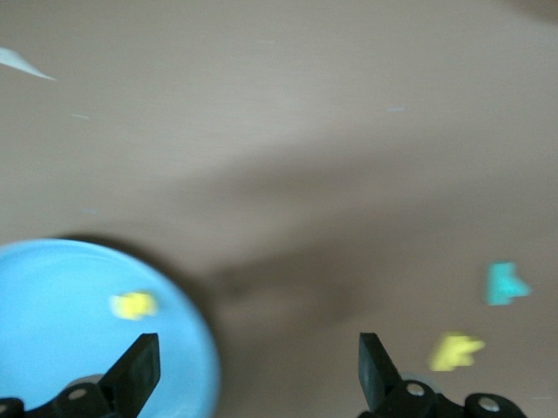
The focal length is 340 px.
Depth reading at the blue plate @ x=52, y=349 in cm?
25.5 cm

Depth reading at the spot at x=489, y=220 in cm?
25.4 cm

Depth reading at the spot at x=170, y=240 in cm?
24.9 cm

